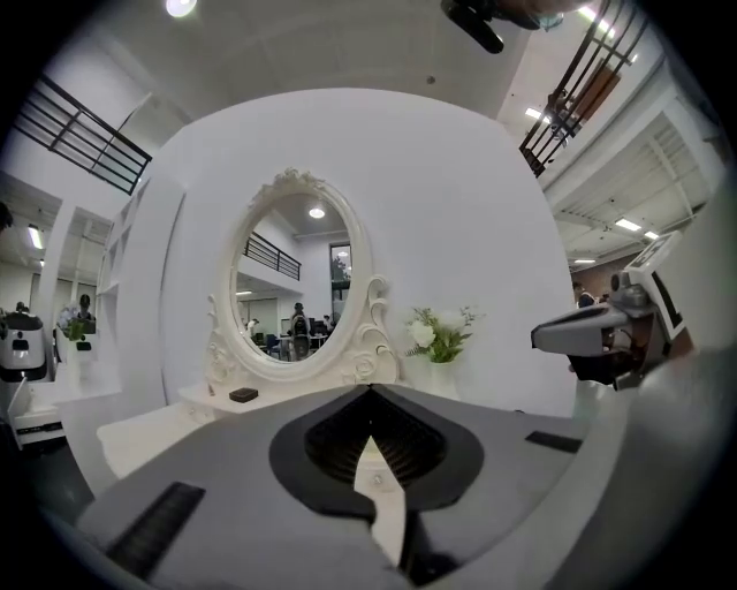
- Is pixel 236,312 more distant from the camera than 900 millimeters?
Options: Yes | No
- No
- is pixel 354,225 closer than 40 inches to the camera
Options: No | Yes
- Yes
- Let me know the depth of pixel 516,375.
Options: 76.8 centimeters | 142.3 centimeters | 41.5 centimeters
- 41.5 centimeters
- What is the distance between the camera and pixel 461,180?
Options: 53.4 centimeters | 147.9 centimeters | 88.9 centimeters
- 53.4 centimeters
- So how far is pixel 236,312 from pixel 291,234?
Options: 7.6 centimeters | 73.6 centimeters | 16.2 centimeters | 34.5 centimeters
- 34.5 centimeters
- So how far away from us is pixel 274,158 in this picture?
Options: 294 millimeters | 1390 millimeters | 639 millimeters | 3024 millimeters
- 639 millimeters
